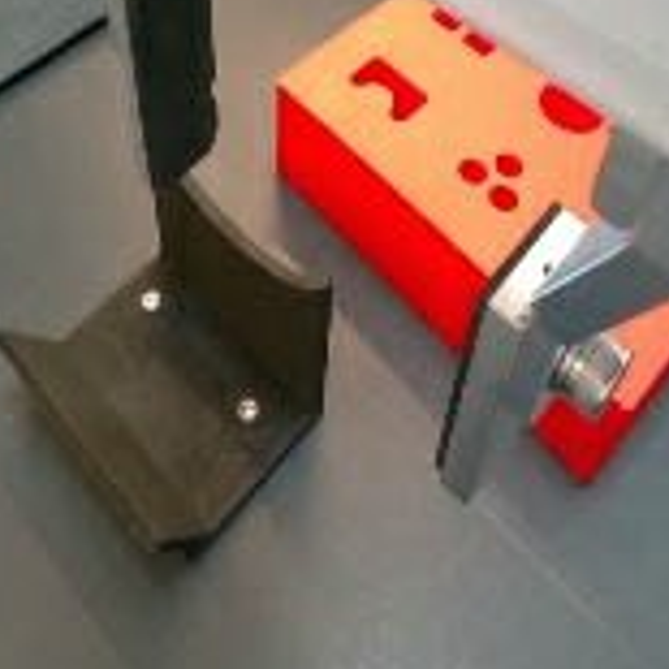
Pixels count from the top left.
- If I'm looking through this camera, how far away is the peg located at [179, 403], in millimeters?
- 332 millimeters.
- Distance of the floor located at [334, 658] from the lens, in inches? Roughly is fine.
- 11 inches.
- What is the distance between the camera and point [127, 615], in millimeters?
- 285 millimeters.
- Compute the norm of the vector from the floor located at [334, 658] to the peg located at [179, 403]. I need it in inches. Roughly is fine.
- 5 inches.
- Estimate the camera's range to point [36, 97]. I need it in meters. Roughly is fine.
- 0.45 meters.
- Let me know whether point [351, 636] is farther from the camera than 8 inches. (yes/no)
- Yes.
